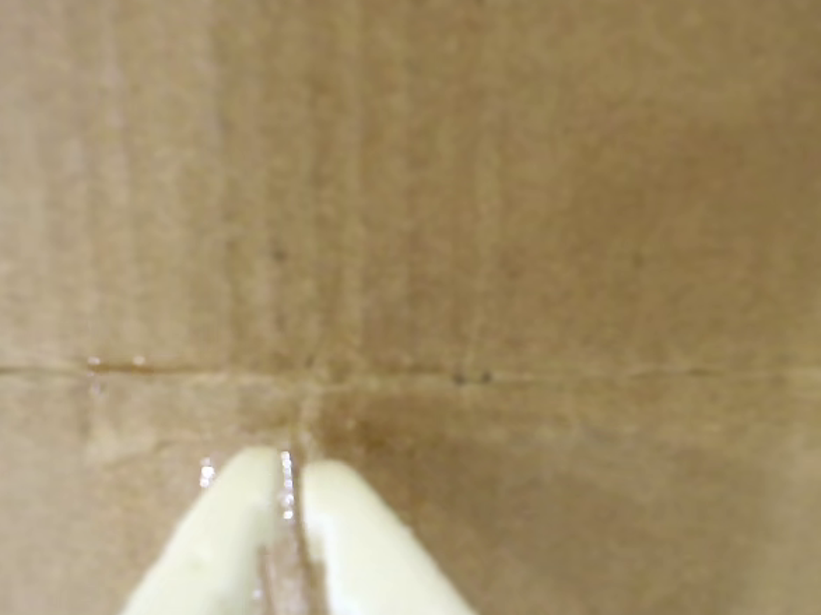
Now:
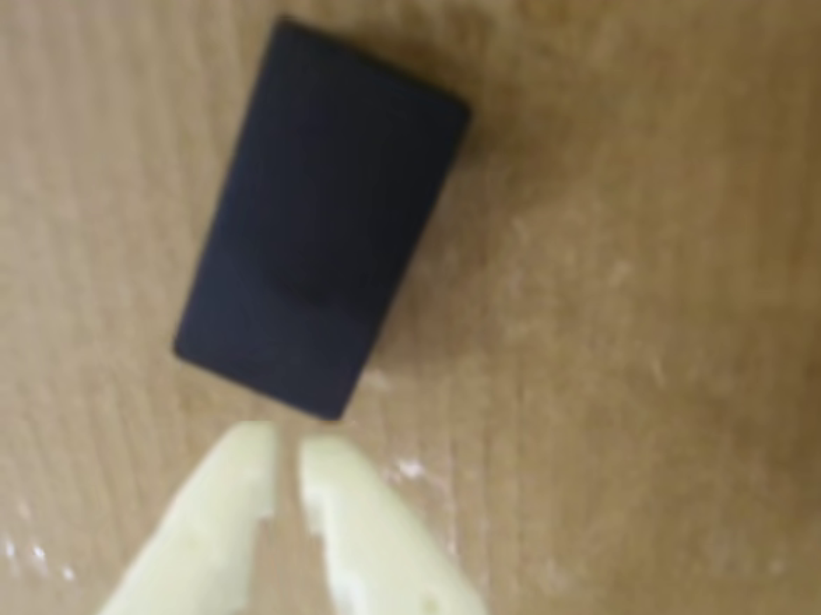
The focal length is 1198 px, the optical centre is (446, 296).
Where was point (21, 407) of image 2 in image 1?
out of view
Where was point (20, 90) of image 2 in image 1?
out of view
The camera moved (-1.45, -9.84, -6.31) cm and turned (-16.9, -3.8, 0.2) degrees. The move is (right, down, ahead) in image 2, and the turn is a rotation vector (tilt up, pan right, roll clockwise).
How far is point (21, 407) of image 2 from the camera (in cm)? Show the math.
In image 1: out of view, so can't triangulate
Estimated depth ≈ 14.4 cm
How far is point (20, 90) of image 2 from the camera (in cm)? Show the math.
In image 1: out of view, so can't triangulate
Estimated depth ≈ 12.5 cm
